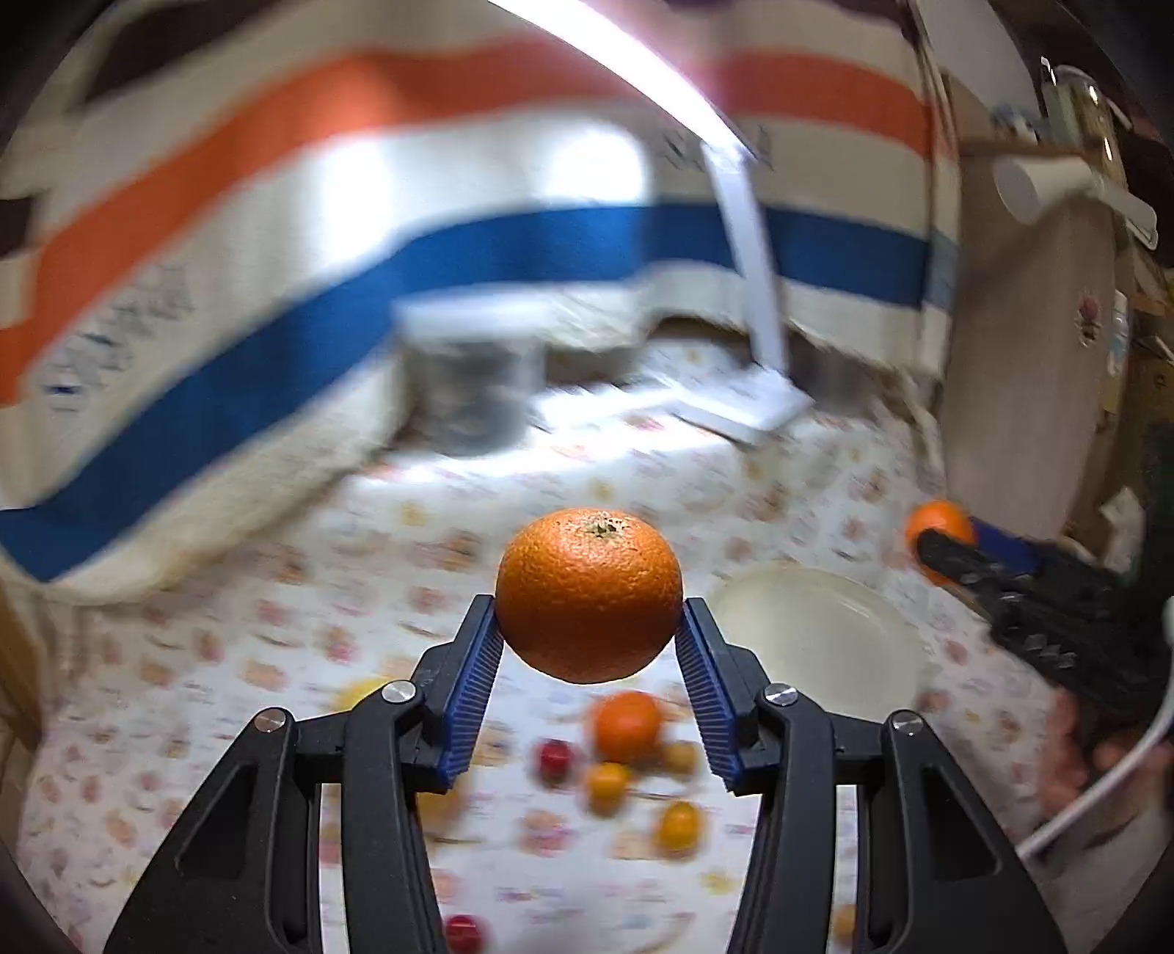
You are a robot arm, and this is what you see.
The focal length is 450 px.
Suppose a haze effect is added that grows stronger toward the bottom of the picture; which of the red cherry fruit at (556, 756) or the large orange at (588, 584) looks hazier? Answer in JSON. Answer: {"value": "the red cherry fruit"}
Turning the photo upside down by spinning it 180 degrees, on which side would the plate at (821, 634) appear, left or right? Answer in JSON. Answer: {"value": "left"}
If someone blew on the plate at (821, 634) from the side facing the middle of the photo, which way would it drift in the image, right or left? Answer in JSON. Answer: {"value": "right"}
